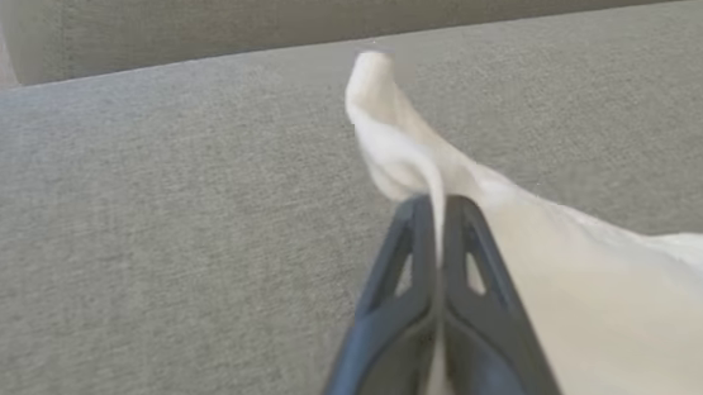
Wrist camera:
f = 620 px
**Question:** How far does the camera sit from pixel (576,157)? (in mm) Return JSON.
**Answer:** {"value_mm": 204}

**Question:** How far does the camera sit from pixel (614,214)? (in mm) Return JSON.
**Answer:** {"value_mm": 189}

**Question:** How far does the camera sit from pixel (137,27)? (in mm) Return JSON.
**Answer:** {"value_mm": 347}

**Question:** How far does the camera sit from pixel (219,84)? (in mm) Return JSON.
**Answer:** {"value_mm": 234}

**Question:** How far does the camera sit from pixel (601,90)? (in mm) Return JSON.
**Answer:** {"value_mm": 228}

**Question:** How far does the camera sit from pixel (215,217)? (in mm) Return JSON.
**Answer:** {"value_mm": 188}

